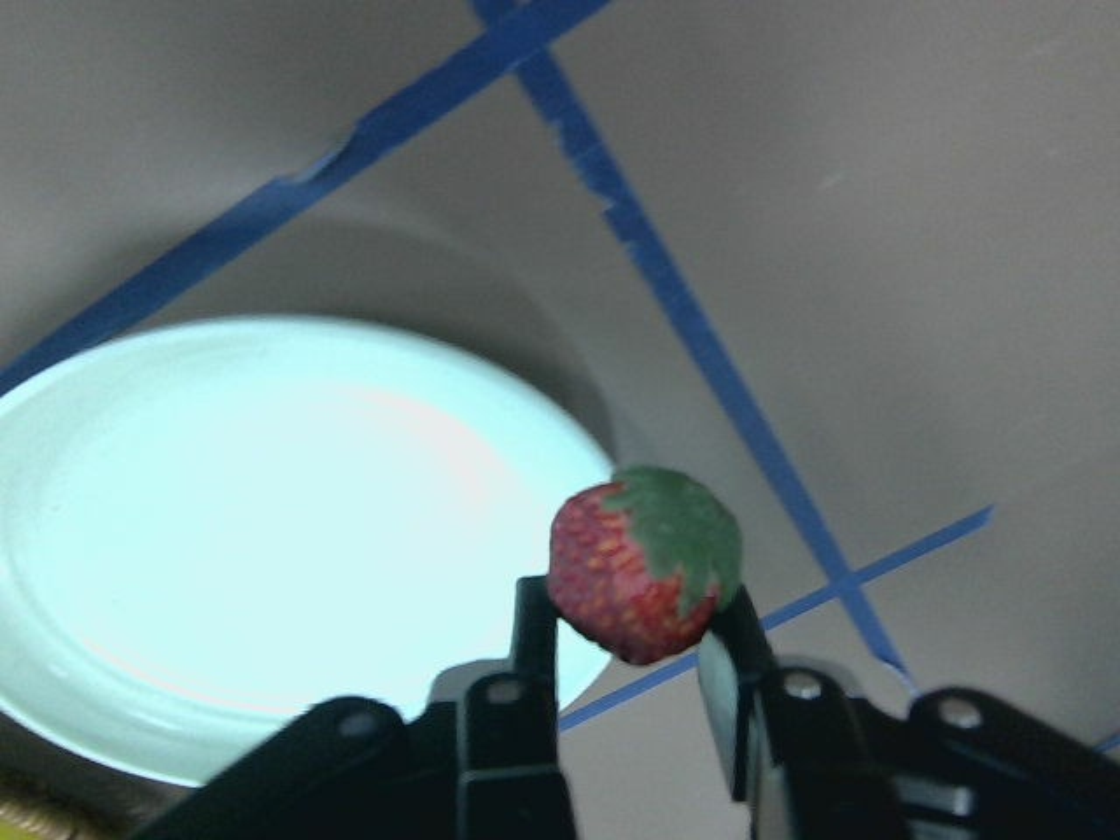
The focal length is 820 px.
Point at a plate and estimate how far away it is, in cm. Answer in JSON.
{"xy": [266, 517], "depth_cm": 23.7}
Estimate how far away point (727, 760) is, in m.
0.13
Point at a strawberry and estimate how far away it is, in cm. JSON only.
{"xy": [643, 564], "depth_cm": 12.8}
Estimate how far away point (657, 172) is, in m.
0.20
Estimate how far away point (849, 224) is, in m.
0.22
